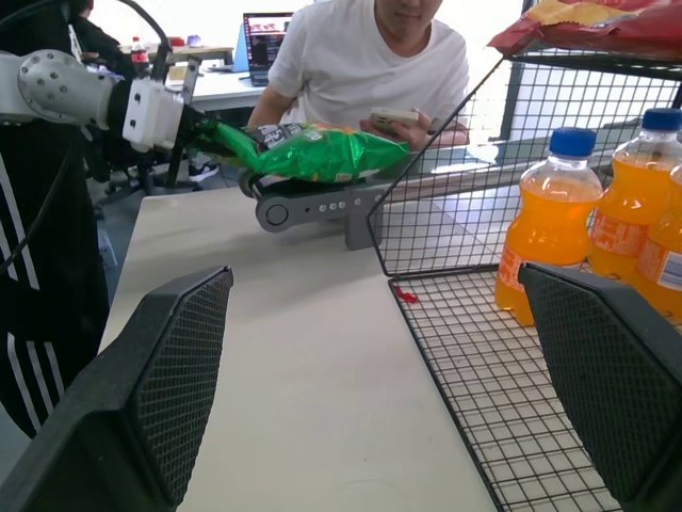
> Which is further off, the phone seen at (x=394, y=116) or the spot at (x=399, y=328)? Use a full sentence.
Of the phone seen at (x=394, y=116) and the spot at (x=399, y=328), the one with the larger depth is the phone seen at (x=394, y=116).
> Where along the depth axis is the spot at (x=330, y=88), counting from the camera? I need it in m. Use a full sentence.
From the viewpoint of this photo, the spot at (x=330, y=88) is 0.880 meters away.
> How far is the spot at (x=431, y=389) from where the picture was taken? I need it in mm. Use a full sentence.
Along the camera's viewing axis, the spot at (x=431, y=389) is 287 millimeters out.
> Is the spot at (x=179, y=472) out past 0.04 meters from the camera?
yes
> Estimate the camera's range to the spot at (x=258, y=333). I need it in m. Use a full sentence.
The spot at (x=258, y=333) is at a depth of 0.342 meters.
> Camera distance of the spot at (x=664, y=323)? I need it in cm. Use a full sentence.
Seen from the camera, the spot at (x=664, y=323) lies at a depth of 6.8 centimeters.
